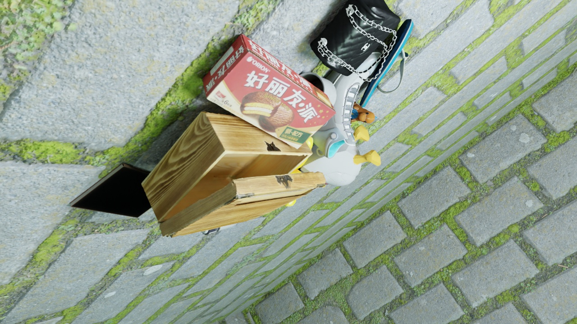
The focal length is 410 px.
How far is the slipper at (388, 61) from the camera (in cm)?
97.2
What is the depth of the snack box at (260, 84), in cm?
76.1
